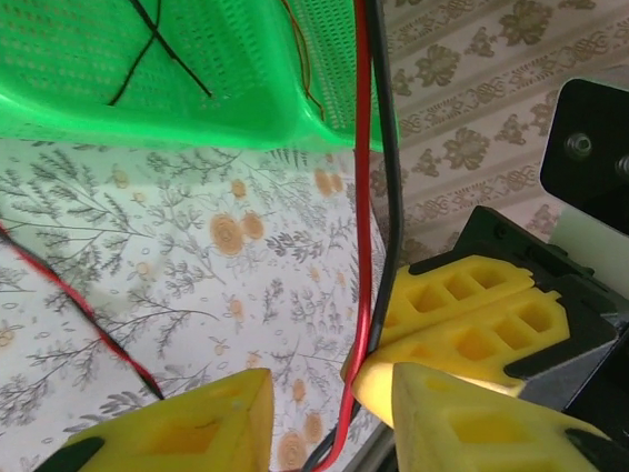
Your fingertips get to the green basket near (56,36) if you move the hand 19.0 cm to the left, 6.2 cm up and 25.7 cm forward.
